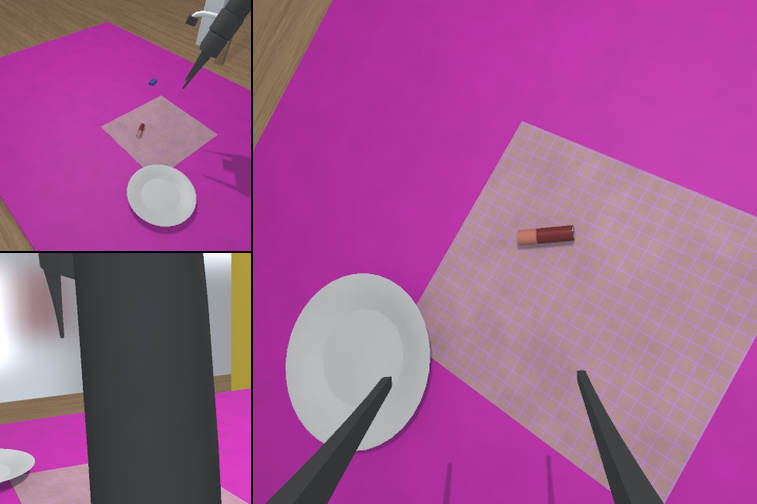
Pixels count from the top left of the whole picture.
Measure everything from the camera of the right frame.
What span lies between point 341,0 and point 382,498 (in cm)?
74.6

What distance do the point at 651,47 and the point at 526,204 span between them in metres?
0.24

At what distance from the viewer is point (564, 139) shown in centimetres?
43.8

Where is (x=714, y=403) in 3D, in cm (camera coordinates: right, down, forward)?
(20.4, 14.7, 34.1)

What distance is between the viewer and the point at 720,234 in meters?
0.37

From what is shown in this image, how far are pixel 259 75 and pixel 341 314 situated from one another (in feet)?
6.37

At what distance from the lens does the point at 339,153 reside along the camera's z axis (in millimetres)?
544

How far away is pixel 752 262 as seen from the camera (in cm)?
35.2

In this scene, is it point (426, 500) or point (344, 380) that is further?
point (344, 380)

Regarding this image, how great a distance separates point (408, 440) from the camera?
42.9 cm

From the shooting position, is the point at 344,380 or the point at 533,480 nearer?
the point at 533,480

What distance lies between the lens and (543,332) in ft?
1.32

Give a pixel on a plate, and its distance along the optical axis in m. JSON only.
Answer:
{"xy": [355, 356], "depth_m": 0.466}

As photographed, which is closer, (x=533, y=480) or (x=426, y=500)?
(x=533, y=480)

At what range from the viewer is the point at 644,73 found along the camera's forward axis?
42.3cm

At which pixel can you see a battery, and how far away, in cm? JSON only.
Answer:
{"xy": [546, 235], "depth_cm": 40.4}

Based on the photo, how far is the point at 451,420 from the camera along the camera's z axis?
0.42 metres

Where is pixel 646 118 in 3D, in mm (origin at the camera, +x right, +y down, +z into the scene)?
(166, -157, 412)

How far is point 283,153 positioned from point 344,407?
1.331ft
